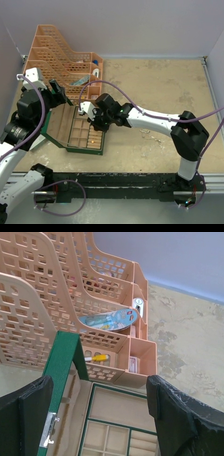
[INFO] est. distance the blue packet located at (110, 319) to the surface at (38, 428): 35.7 centimetres
[INFO] the blue packet located at (110, 319) distance from viewpoint: 45.7 centimetres
[INFO] the surface at (178, 408) z distance from camera: 8.9 centimetres
[INFO] measured distance the surface at (178, 408) to the surface at (207, 370): 53.9 centimetres
